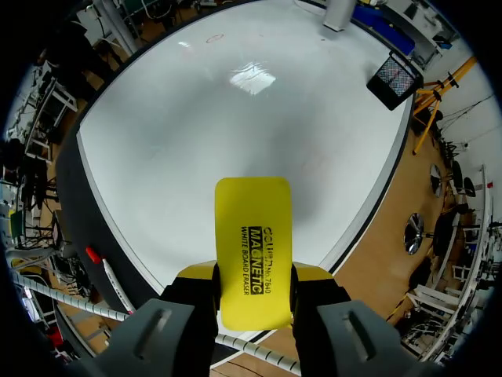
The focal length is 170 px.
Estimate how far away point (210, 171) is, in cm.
19.4
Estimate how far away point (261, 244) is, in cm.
9.1
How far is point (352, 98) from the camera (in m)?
0.210
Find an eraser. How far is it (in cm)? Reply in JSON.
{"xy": [252, 260], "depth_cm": 8.8}
